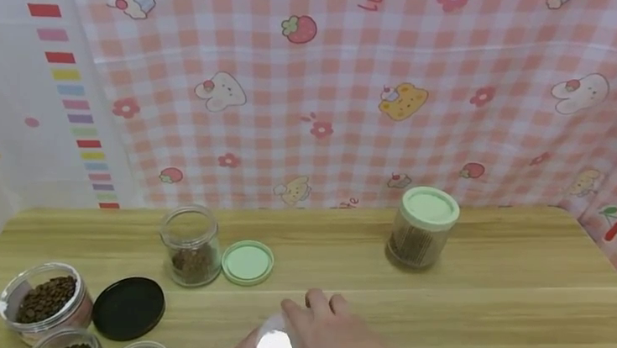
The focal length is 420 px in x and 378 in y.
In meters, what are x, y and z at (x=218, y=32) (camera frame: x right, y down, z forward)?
(-0.114, -0.198, 0.511)

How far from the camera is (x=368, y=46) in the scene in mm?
541

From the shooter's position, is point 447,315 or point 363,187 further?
point 363,187

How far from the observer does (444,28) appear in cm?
51.9

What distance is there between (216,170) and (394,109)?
303 millimetres

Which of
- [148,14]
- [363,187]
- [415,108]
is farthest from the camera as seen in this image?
[363,187]

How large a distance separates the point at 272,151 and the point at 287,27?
232 mm

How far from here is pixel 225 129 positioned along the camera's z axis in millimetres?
629

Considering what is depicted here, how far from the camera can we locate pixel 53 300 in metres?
0.568

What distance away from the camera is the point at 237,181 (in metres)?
0.710

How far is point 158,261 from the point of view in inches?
26.15

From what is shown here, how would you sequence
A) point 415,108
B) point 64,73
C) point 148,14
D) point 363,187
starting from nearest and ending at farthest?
point 148,14 < point 64,73 < point 415,108 < point 363,187

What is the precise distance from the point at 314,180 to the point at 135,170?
0.977 feet

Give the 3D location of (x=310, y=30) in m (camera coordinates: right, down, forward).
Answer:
(0.002, -0.199, 0.513)

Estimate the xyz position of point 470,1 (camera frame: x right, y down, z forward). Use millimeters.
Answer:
(191, -226, 496)

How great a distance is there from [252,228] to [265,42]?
13.62 inches

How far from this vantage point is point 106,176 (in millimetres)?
683

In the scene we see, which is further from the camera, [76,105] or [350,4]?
[76,105]

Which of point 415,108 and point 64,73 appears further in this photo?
point 415,108

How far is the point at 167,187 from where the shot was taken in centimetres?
71.2

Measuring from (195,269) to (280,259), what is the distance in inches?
5.25

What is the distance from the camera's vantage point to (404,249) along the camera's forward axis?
0.646 meters

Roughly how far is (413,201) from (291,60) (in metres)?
0.279
